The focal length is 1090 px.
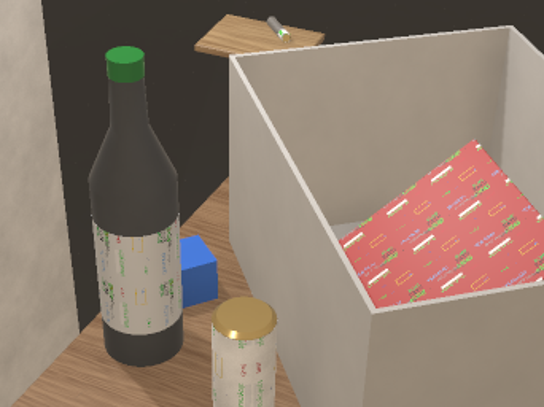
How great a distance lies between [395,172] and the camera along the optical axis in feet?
3.889

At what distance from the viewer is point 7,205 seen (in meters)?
1.440

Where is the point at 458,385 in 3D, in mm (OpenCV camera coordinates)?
(140, 136, 806)

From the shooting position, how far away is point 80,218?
2.552 metres

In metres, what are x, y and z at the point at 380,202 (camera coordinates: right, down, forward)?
(0.121, -0.001, 1.203)

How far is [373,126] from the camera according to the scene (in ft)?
3.751

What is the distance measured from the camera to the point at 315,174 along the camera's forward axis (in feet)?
3.795

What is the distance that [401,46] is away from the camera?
1100 millimetres

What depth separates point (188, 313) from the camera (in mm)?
1075

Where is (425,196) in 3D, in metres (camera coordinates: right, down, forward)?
(0.140, -0.006, 0.989)

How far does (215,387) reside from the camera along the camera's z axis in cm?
89.7

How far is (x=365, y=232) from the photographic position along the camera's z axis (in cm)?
100.0

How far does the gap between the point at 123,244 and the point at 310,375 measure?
19.6 cm
